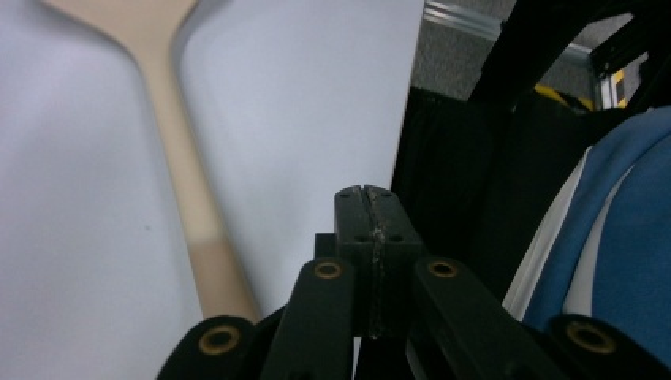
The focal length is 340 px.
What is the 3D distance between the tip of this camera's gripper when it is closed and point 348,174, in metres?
0.063

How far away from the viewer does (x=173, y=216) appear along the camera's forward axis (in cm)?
15.1

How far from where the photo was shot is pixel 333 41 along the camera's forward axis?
0.200 metres

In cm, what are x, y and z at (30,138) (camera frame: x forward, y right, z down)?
(15.1, -13.5, -2.3)

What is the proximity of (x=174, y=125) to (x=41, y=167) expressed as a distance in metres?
0.057

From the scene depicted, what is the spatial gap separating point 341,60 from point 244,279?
13.1cm

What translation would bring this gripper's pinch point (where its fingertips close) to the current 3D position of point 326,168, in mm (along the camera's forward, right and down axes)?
(60, -14, -18)

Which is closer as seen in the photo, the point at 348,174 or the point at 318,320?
the point at 318,320

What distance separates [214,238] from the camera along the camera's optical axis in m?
0.150

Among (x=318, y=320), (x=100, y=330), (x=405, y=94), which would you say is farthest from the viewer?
(x=405, y=94)

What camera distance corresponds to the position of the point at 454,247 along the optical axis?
0.194 meters

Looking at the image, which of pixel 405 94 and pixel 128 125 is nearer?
pixel 128 125

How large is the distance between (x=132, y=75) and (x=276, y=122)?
75 millimetres

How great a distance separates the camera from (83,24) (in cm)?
17.5

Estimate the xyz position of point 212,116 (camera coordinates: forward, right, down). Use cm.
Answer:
(17.1, -6.1, -3.7)

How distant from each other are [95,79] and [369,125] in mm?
139

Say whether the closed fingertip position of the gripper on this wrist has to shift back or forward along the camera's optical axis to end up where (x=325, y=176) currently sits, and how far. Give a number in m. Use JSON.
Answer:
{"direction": "forward", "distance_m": 0.058}

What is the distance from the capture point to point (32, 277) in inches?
5.21

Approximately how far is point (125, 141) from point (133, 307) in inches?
2.96

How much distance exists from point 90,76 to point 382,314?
7.02 inches

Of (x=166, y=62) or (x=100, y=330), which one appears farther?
(x=166, y=62)

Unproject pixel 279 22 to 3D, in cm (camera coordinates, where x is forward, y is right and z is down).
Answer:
(19.9, -3.2, -9.7)

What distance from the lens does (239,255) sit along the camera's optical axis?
0.494 feet

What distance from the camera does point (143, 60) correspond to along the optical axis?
0.164 metres

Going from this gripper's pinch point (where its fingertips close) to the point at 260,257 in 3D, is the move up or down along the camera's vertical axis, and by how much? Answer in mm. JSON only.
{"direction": "down", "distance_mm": 22}

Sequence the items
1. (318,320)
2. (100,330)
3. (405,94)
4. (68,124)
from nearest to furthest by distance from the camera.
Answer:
(318,320), (100,330), (68,124), (405,94)

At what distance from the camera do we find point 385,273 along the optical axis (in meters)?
0.078
